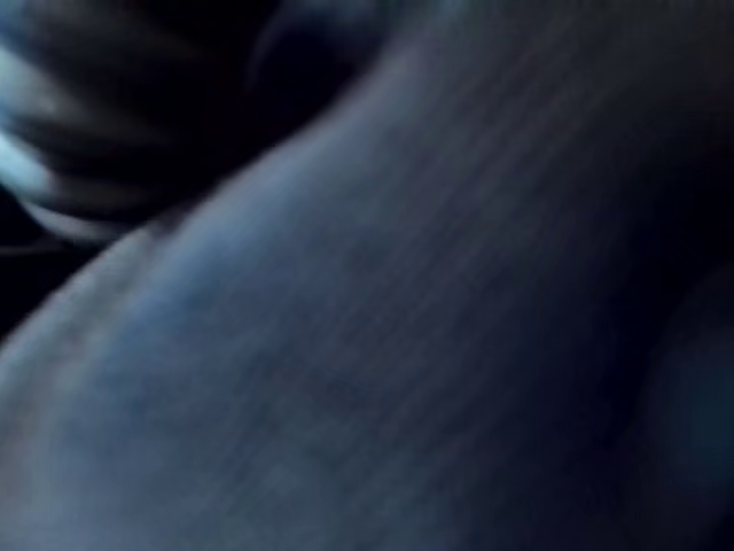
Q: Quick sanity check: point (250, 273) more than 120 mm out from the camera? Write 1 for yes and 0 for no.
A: 0
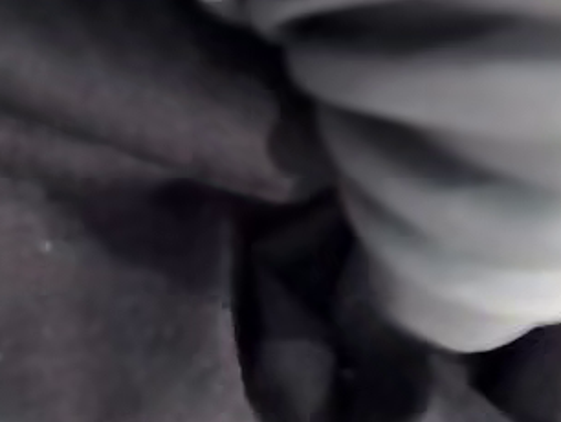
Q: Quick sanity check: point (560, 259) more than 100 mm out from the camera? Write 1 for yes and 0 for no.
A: 0
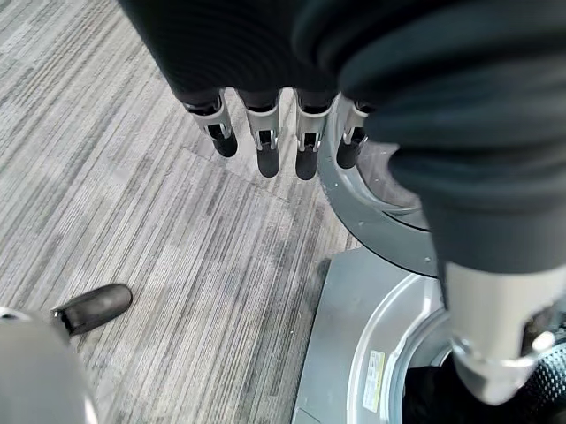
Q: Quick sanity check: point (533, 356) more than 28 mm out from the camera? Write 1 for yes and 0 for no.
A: 1
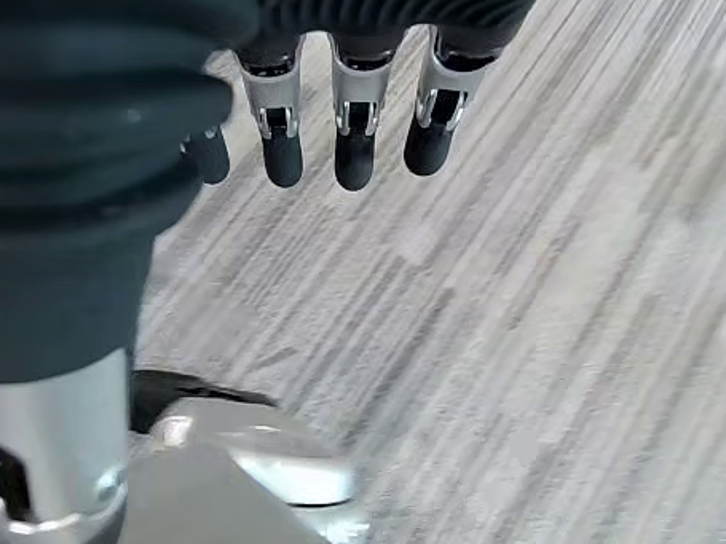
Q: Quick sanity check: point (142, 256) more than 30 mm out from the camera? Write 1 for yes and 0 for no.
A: 1
